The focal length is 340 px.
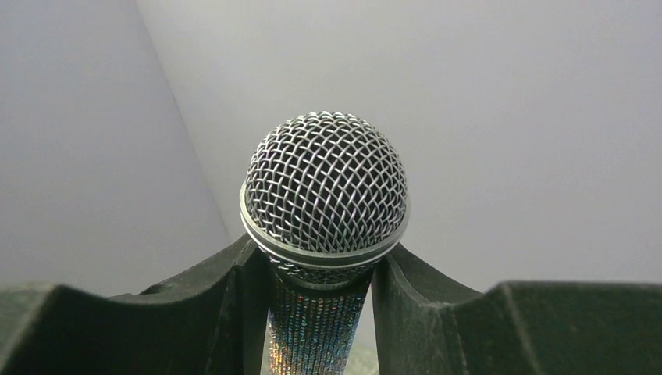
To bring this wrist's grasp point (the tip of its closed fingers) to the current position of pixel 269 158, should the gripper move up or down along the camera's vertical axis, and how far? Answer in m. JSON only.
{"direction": "up", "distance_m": 0.026}

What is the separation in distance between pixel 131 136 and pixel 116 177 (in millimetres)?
71

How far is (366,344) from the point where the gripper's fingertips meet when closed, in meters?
0.569

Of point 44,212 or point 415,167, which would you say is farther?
point 44,212

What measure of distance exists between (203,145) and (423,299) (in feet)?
2.232

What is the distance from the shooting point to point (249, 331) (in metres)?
0.102

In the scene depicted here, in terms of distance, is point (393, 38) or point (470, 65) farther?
point (393, 38)

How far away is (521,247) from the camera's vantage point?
1.254 ft

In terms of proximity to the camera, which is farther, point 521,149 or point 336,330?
point 521,149

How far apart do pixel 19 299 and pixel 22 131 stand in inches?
22.29

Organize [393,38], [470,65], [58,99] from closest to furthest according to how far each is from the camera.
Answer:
[470,65]
[393,38]
[58,99]

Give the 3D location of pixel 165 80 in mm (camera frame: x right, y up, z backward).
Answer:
(-296, 183, -582)

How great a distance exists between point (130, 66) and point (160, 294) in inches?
23.20

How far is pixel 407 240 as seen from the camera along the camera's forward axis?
18.98 inches

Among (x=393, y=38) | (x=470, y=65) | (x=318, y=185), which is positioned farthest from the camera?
(x=393, y=38)

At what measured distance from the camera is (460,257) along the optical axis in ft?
1.443

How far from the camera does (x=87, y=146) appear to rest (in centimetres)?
50.4

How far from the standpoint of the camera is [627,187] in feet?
0.982

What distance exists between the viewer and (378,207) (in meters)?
0.091

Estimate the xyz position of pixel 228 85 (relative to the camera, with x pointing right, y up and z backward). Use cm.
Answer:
(-17.7, 16.4, -55.1)

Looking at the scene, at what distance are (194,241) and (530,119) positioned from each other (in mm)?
624

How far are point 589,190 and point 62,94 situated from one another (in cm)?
65.4

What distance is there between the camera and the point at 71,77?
47.3 cm

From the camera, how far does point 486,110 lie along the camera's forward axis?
0.341m

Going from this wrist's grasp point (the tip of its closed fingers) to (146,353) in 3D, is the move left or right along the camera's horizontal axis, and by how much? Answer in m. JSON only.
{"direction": "left", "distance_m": 0.025}

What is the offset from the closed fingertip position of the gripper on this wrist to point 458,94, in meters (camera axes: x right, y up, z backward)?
(0.132, 0.113, -0.200)

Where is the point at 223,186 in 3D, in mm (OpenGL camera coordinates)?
(-239, -1, -714)
